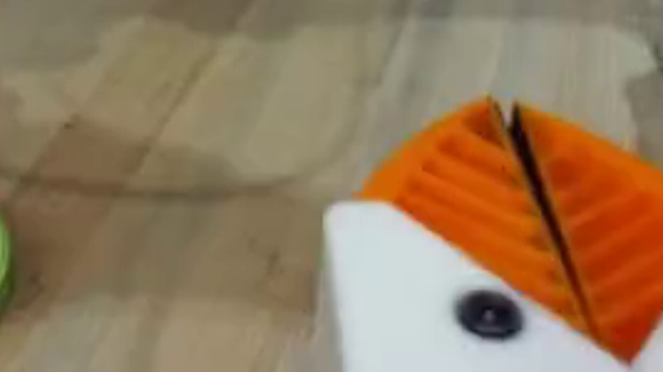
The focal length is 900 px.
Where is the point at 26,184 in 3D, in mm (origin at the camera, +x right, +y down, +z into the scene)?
(-133, -1, 391)

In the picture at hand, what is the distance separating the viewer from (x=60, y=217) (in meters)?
0.380

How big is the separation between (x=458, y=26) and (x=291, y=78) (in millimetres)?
114

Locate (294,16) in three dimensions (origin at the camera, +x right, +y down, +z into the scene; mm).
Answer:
(-21, -98, 511)

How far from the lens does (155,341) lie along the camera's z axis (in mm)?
341

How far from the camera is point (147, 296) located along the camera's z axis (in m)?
0.355

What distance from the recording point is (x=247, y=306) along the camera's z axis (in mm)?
357

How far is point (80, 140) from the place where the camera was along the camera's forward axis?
41.7 centimetres

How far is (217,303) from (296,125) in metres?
0.116

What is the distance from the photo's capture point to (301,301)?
0.362 metres

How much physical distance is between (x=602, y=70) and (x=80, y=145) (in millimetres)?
283

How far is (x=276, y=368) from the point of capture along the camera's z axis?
338 millimetres

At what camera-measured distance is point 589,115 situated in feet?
1.545

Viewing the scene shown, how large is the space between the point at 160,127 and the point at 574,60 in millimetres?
235

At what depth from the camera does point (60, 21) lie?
0.486 meters

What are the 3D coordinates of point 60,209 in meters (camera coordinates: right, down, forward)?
(-0.115, 0.010, 0.384)

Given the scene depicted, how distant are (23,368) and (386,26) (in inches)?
11.12
